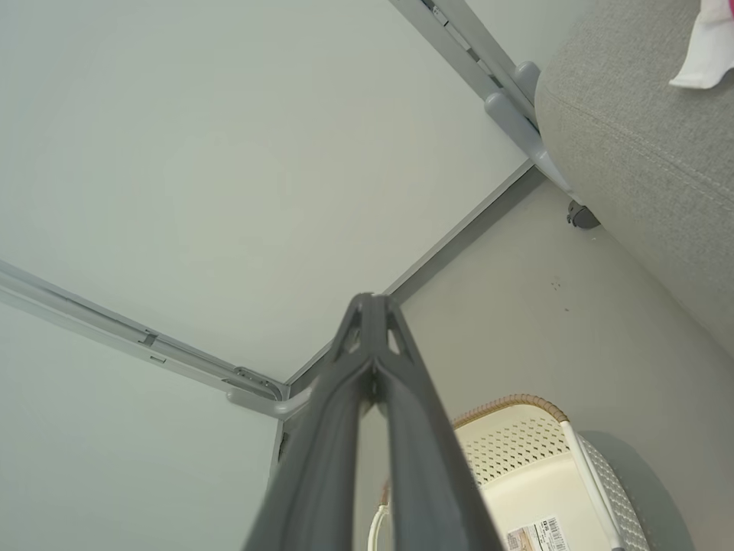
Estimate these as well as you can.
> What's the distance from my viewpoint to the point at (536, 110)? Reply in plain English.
Maybe 0.458 meters.
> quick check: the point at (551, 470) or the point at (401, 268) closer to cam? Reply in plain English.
I'd say the point at (551, 470).
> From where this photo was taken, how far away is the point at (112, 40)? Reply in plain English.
Looks like 0.606 meters.
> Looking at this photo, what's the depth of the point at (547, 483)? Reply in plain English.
About 0.504 meters from the camera.
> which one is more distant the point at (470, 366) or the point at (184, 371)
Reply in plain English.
That would be the point at (184, 371).
